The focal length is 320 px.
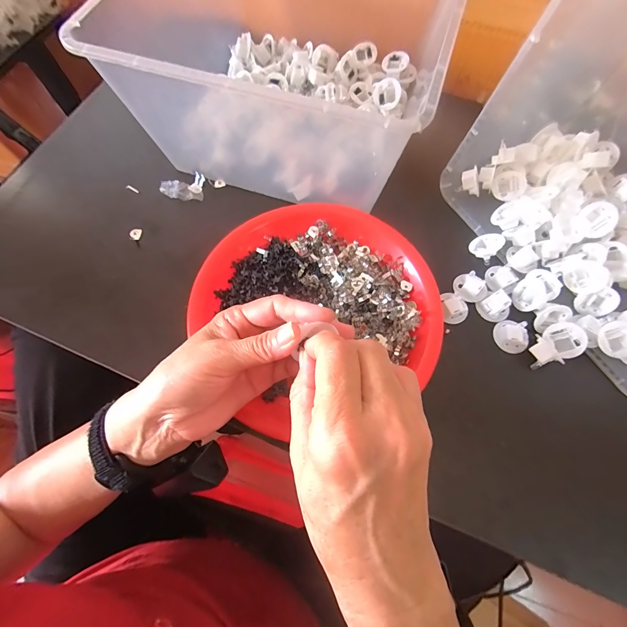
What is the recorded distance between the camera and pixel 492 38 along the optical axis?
1.292 ft

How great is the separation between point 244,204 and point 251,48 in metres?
0.23

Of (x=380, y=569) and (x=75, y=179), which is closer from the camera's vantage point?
(x=380, y=569)

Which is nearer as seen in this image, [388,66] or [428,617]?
[428,617]

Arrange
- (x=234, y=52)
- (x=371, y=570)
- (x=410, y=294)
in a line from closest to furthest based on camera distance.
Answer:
1. (x=371, y=570)
2. (x=410, y=294)
3. (x=234, y=52)

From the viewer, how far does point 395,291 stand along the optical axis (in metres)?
0.31

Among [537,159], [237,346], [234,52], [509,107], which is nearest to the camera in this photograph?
[237,346]

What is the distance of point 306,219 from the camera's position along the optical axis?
0.34 m

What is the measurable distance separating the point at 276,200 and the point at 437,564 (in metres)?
0.35

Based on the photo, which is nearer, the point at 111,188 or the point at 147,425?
the point at 147,425

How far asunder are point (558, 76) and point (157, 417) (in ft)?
1.70

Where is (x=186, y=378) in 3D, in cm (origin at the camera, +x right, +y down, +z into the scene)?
(-7.8, 4.0, 19.6)

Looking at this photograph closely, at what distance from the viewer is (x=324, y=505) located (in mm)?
138

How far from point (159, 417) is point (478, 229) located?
14.12 inches

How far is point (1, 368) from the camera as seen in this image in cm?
83.8

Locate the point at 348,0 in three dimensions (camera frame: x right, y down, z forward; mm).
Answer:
(45, -403, 409)

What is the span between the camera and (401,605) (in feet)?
0.46

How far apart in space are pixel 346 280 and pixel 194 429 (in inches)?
7.33

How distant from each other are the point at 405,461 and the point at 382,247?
0.24 meters

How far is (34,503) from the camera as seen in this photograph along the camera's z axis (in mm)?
255

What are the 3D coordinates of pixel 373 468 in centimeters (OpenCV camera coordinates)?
(2.4, 6.3, 12.9)

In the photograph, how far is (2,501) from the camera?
261 mm

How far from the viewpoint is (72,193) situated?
0.38m
